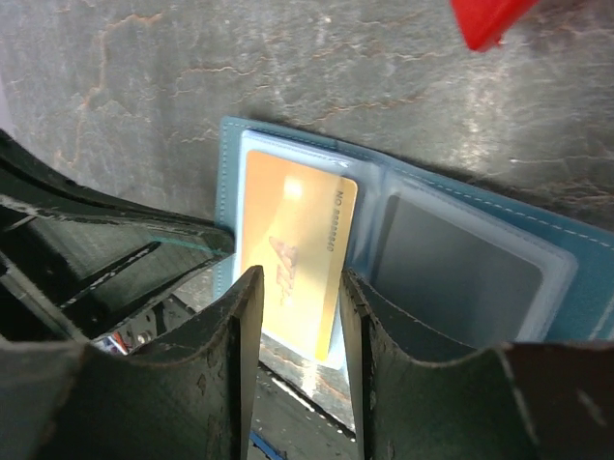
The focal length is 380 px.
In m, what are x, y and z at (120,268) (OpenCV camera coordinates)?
(-0.086, 0.018, 0.173)

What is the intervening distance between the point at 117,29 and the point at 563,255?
10.48 inches

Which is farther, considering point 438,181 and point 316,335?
point 316,335

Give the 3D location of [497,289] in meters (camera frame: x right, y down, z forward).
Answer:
(0.059, 0.018, 0.117)

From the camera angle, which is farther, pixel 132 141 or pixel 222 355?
pixel 132 141

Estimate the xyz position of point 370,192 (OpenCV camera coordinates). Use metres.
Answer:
(0.023, -0.013, 0.136)

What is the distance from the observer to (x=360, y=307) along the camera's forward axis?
0.10 meters

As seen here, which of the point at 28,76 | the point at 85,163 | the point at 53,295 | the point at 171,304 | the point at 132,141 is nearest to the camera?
the point at 53,295

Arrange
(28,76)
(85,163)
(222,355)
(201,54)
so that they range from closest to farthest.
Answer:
(222,355), (201,54), (85,163), (28,76)

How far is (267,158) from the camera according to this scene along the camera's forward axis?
154mm

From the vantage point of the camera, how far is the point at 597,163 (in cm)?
9.9

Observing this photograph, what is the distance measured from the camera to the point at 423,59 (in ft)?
0.40

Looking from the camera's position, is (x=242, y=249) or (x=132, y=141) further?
(x=132, y=141)

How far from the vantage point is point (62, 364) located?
0.108 ft

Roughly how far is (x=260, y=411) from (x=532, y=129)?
0.715 ft

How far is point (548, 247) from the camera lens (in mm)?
105

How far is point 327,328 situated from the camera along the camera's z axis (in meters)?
0.16

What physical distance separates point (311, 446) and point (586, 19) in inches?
8.80

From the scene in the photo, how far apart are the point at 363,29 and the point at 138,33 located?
156mm

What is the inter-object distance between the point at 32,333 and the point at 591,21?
0.22m

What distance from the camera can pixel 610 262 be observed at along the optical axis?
0.10m

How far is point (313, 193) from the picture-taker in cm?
14.4

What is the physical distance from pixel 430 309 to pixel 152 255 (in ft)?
0.41
